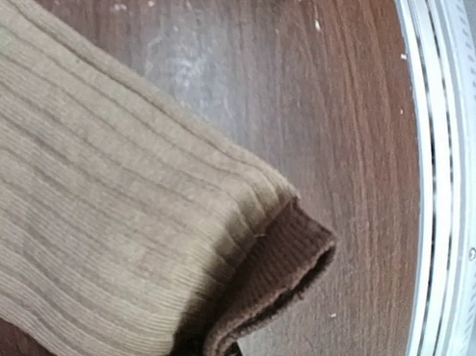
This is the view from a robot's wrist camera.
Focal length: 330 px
Query: Splitting the image with a vertical line between the tan ribbed sock at (63, 199) and the brown knit cuff, is the brown knit cuff in the right or left part?
Result: right
Query: To make the brown knit cuff bump the tan ribbed sock at (63, 199) by a sideways shove, should the shove go leftward or rightward, as the camera sees it?
Result: leftward
